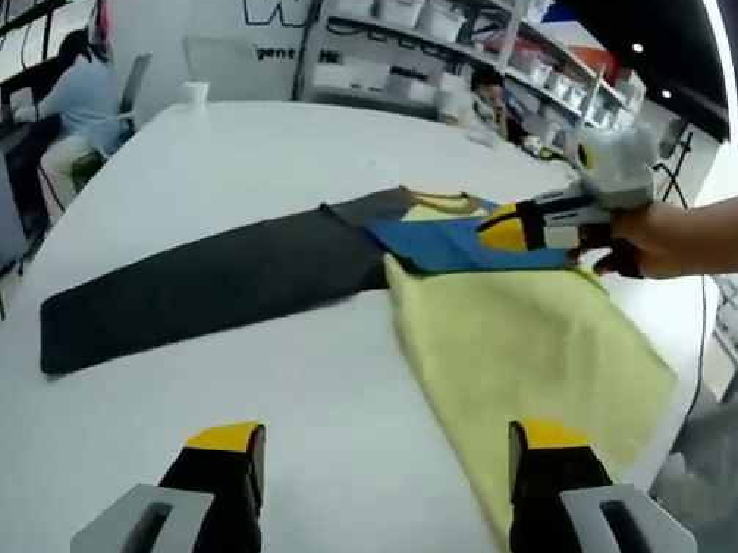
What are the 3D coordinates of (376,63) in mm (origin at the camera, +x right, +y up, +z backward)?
(39, 1645, -2004)

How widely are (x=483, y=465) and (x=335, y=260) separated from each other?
0.686ft

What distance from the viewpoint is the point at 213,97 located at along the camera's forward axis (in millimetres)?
884

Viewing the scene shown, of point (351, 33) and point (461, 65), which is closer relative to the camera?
point (351, 33)

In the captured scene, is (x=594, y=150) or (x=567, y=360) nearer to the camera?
(x=594, y=150)

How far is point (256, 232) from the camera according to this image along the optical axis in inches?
11.57

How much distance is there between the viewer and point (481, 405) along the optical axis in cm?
19.4

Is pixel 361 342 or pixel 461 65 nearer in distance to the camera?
pixel 361 342

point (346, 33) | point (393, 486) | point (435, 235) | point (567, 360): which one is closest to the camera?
point (393, 486)

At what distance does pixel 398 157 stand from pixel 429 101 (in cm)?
203.6

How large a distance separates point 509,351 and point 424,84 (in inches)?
96.85

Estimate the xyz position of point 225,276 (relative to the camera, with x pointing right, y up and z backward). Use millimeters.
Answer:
(-119, 1, -239)

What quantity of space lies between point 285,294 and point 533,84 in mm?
3121

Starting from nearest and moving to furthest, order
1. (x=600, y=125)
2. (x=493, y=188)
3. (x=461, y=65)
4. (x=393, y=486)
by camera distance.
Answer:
1. (x=393, y=486)
2. (x=493, y=188)
3. (x=461, y=65)
4. (x=600, y=125)

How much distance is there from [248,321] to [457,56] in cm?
321.9

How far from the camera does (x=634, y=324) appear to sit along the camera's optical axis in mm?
322

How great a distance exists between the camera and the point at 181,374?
16.6 centimetres

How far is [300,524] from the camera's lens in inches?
4.62

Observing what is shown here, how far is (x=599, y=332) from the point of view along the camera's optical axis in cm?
28.8

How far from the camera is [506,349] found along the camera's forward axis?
0.242 meters

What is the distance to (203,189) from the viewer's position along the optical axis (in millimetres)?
343

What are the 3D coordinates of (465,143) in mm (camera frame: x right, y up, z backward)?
(312, 438, -918)

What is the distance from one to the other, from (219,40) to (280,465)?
51.70 inches
